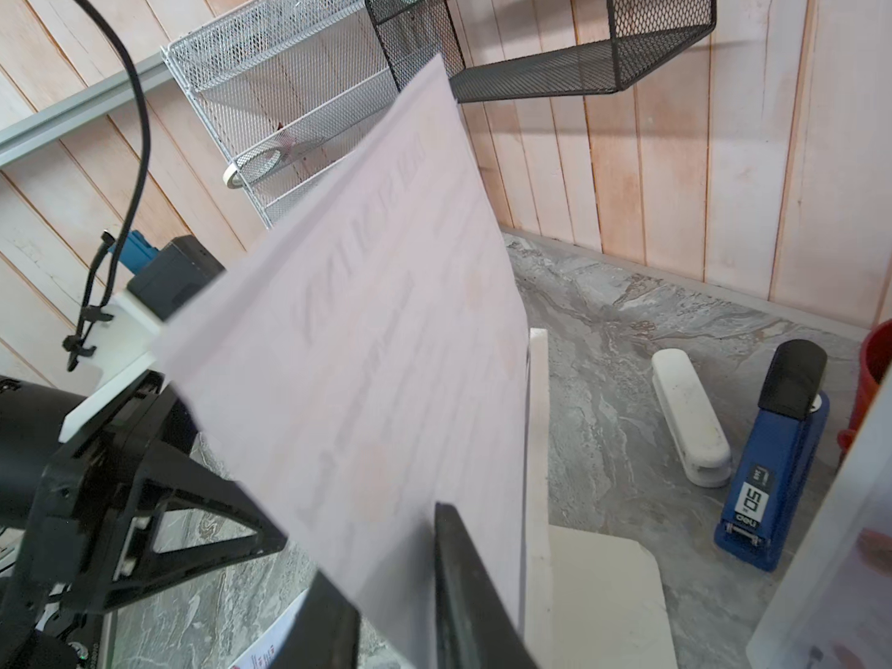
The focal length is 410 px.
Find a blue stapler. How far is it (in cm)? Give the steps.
Pixel: (795, 407)
Opposite edges: (742, 559), (814, 343)
Size in the image = sqrt((814 - 742)**2 + (559 - 343)**2) = 228 px
Real size ~ 15.4 cm
Distance = focal length * real size / size in the image = 410 * 15.4 / 228 = 27.7 cm
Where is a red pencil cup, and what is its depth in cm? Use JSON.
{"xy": [873, 354], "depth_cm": 23.9}
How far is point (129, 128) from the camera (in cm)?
54.5
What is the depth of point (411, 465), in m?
0.09
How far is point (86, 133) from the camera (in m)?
0.53
